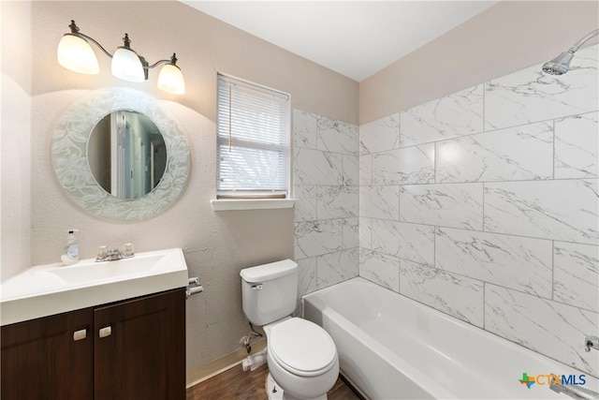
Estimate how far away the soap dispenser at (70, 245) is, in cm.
108.9
